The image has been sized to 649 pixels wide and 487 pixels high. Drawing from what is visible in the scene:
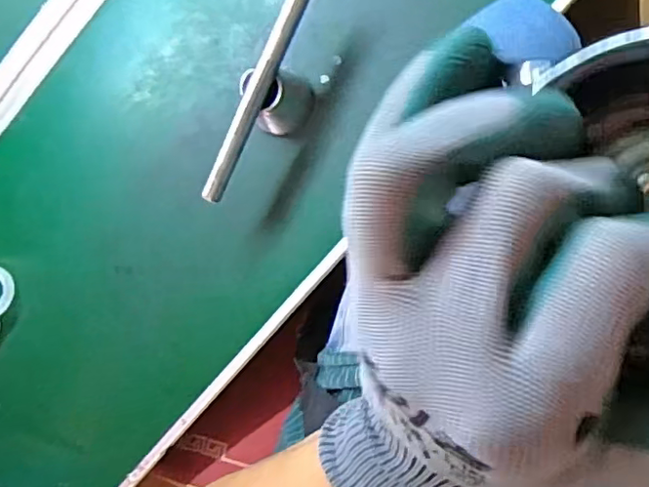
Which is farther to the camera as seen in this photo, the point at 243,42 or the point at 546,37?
the point at 243,42

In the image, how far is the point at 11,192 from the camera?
603 millimetres

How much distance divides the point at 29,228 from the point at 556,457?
0.59m

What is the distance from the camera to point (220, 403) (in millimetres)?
614

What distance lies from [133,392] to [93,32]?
0.42m

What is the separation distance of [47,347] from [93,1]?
364 millimetres

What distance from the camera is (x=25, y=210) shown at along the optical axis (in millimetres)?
603

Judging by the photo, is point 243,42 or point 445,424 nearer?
point 445,424

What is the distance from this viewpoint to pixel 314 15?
0.54m

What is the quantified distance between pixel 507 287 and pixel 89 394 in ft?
2.30

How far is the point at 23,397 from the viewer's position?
2.257 feet

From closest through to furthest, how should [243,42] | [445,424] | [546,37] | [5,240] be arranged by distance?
[445,424] < [546,37] < [243,42] < [5,240]

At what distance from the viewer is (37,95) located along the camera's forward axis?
23.85 inches

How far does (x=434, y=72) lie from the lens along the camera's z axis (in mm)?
152

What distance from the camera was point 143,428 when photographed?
30.95 inches

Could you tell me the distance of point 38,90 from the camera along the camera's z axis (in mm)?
606

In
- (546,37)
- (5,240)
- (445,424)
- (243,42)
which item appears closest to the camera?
(445,424)

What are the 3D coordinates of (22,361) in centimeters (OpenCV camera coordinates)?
(-31.7, 12.7, 66.2)

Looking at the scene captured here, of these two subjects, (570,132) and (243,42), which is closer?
(570,132)

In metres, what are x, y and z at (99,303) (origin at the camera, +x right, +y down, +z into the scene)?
(-0.239, 0.065, 0.661)

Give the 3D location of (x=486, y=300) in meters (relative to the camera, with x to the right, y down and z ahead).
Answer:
(0.036, 0.012, 0.123)

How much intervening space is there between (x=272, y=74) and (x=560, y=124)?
1.265 ft

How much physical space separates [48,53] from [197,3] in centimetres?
16.5
